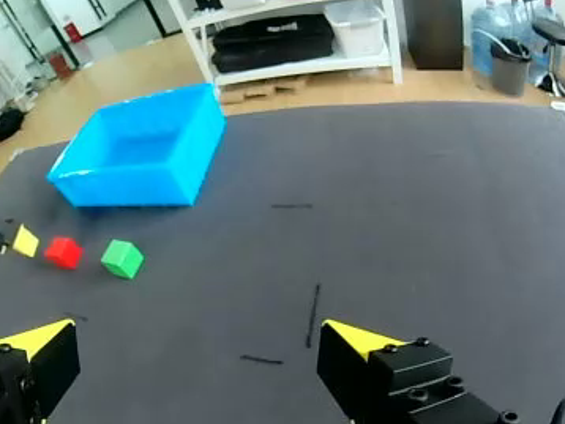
(1) Between the spot at pixel [84, 18] and the blue box located at [89, 178], how far is it?
Solution: 4208 mm
(2) Between the blue box located at [89, 178] and the spot at pixel [57, 29], which is further from where the shot was taken?
Solution: the spot at pixel [57, 29]
(3) Is the spot at pixel [396, 235] more distant from the camera than 400 mm?
Solution: no
(4) Looking at this photo, what's the depth of the spot at pixel [240, 180]?
Solution: 400 mm
(5) Tell me how far into the scene the spot at pixel [7, 51] sits, measured from the camera.
Solution: 3056 mm
(6) How far away does the spot at pixel [84, 18] sit from the point where this was shot?
Solution: 3106 mm
(7) Would you say the spot at pixel [297, 30] lies more than 3000 mm from where the camera is?
Solution: no
